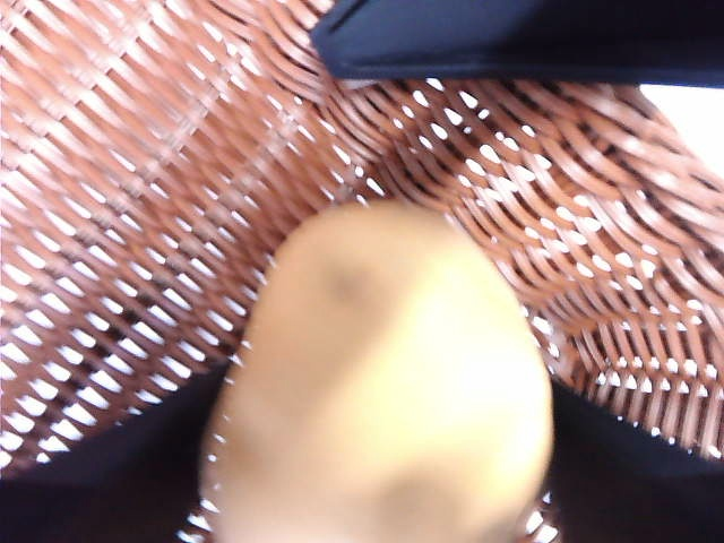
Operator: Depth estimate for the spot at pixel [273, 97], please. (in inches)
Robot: 6.0
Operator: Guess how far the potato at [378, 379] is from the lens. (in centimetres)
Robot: 8.6
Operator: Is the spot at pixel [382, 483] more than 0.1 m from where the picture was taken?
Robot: no
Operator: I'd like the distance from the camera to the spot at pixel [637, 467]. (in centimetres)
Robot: 8.1
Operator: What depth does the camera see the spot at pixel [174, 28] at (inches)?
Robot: 5.6
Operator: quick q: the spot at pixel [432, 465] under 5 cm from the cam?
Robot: no
